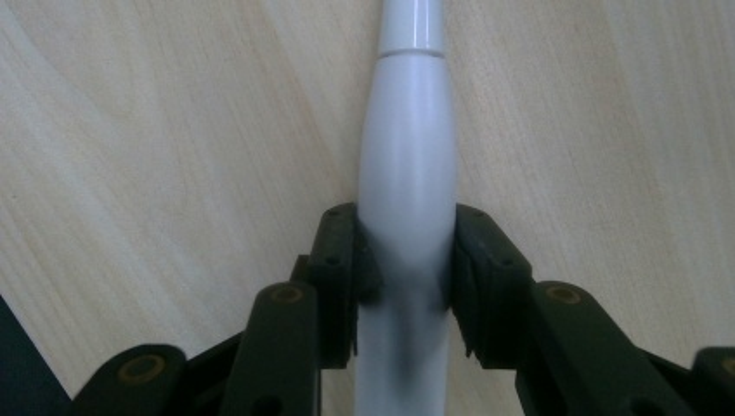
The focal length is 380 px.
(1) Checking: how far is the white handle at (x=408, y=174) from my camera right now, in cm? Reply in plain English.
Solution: The camera is separated from the white handle at (x=408, y=174) by 8.0cm.
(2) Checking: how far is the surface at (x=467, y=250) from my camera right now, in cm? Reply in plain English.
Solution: The camera is separated from the surface at (x=467, y=250) by 8.2cm.
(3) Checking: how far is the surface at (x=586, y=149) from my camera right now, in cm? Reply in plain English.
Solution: The camera is separated from the surface at (x=586, y=149) by 11.0cm.
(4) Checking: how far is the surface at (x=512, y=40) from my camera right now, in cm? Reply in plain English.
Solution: The camera is separated from the surface at (x=512, y=40) by 10.4cm.
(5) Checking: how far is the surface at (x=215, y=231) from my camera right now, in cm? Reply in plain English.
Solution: The camera is separated from the surface at (x=215, y=231) by 11.4cm.
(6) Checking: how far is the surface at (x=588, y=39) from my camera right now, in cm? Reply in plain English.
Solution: The camera is separated from the surface at (x=588, y=39) by 10.4cm.
